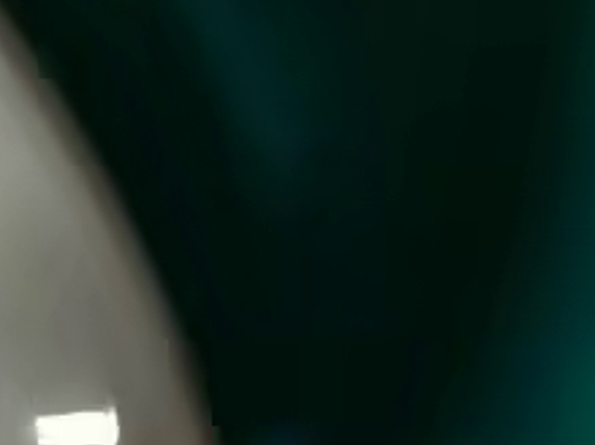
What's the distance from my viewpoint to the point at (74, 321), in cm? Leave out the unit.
8.3
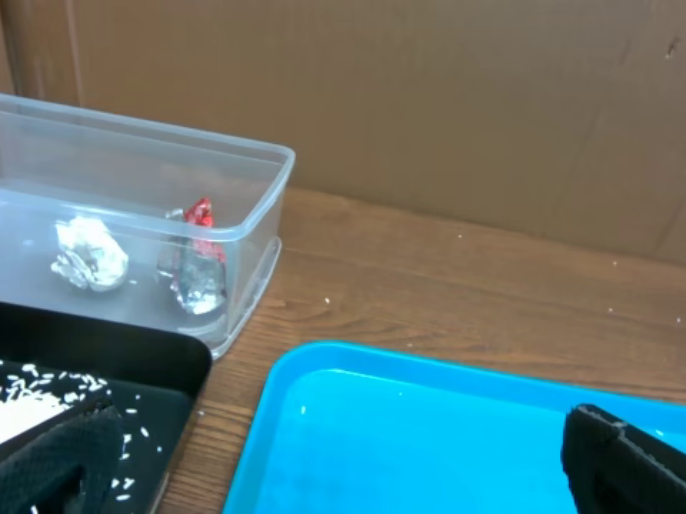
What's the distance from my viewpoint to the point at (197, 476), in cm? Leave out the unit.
25.3
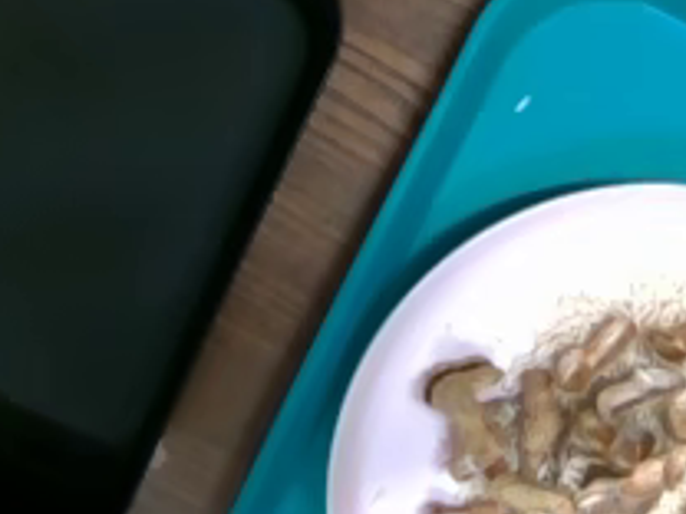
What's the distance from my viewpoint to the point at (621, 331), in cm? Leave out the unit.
31.8
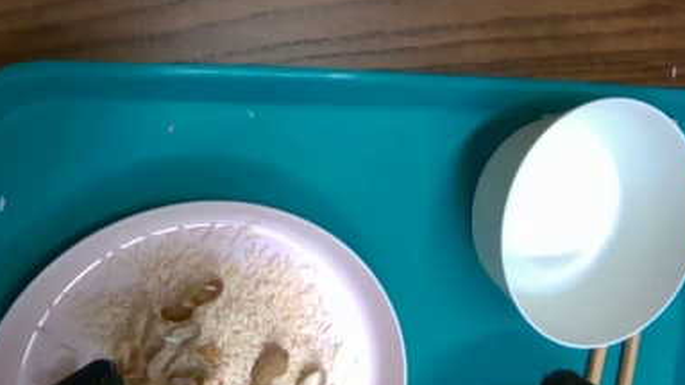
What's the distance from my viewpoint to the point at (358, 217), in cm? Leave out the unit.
28.4
